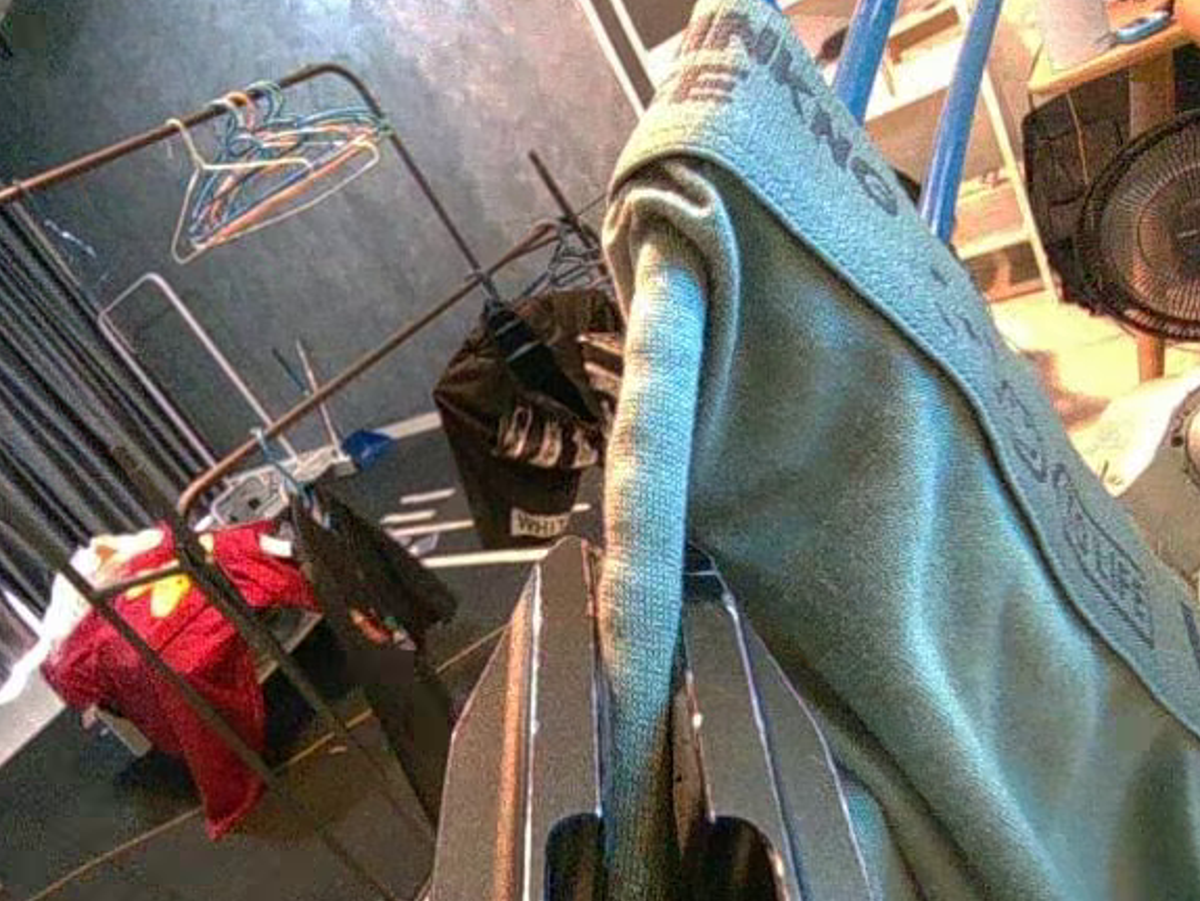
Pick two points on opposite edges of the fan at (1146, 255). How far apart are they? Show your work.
True span ≈ 22.4 cm
Edge pixels: (1146, 134), (1146, 331)
Span in the image = 331 − 134 = 197 px
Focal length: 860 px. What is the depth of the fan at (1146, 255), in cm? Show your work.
Depth = focal length × true span ÷ span in the image = 860 × 22.4 ÷ 197 = 97.8 cm
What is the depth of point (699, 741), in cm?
7.1
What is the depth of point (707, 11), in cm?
12.4
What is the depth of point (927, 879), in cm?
10.4
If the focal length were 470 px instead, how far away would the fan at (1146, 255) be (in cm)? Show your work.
Depth = focal length × true span ÷ span in the image = 470 × 22.4 ÷ 197 = 53.4 cm
